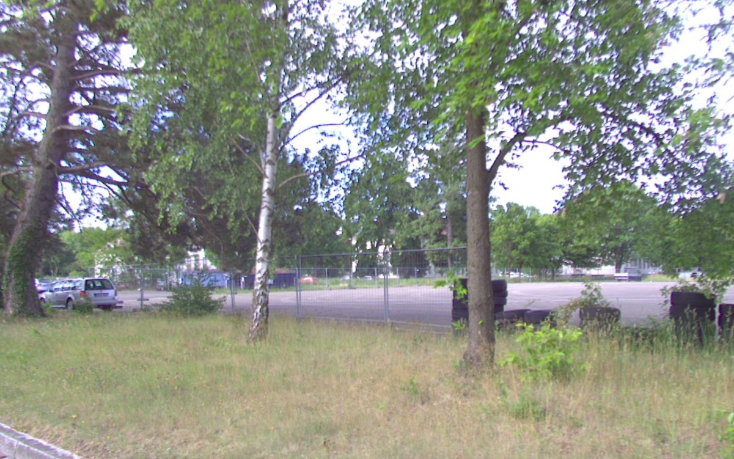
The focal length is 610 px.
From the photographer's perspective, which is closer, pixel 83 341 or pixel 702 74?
pixel 702 74

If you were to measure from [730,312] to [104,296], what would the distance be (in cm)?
2226

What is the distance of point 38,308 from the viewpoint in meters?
17.1

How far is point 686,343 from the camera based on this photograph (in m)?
8.09

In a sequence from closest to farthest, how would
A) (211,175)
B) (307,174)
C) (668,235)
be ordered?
(668,235)
(307,174)
(211,175)

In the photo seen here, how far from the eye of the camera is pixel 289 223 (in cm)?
1467

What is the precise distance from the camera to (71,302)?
24.0m

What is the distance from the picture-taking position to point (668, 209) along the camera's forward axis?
806 centimetres

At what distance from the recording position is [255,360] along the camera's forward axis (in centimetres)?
829

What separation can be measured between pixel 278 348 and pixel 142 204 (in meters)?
14.7

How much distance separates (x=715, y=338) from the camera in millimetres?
7974

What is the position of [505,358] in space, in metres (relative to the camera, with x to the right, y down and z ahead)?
(1.48, 1.35, 6.50)

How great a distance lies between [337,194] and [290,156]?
1.26m

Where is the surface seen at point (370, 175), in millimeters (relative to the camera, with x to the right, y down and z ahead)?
(55, -996, 11661)

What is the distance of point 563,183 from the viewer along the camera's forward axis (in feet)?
27.3

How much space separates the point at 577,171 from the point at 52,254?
72.9ft

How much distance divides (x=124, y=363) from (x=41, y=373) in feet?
3.45

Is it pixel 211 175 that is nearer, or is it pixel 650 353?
pixel 650 353

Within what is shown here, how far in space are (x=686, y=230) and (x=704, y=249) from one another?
0.80 metres

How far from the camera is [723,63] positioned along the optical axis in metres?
2.65

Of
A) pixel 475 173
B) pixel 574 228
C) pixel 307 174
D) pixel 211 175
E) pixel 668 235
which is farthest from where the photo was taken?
pixel 211 175

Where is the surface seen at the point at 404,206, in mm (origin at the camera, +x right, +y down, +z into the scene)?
(662, -388, 10682)
